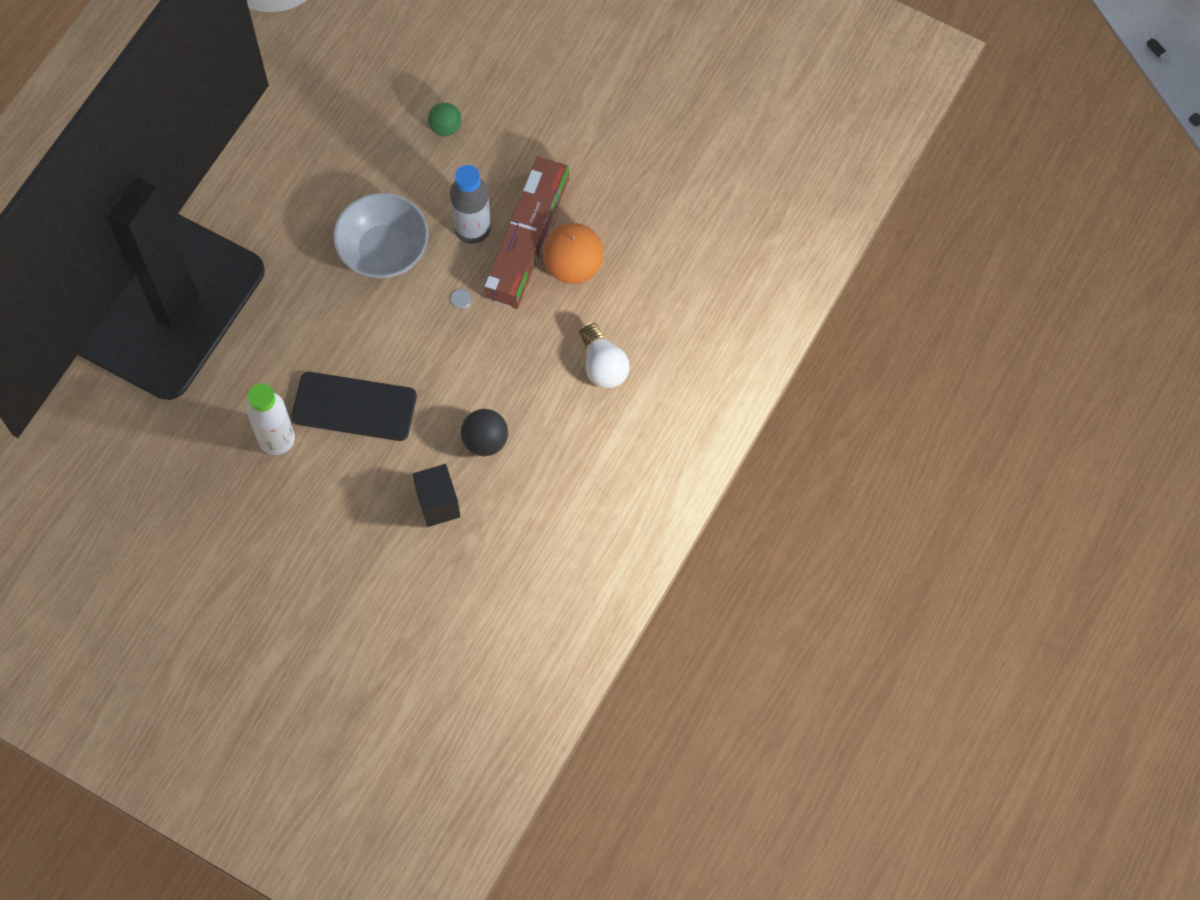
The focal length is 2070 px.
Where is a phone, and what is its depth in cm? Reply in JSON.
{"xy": [354, 406], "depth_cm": 249.1}
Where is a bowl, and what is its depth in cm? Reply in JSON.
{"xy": [381, 235], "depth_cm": 258.2}
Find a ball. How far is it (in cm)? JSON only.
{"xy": [444, 119], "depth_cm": 260.3}
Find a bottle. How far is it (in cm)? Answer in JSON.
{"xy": [269, 420], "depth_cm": 238.6}
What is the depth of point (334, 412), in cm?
248.8
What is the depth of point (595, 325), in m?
2.506
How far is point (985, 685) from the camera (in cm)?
300.5
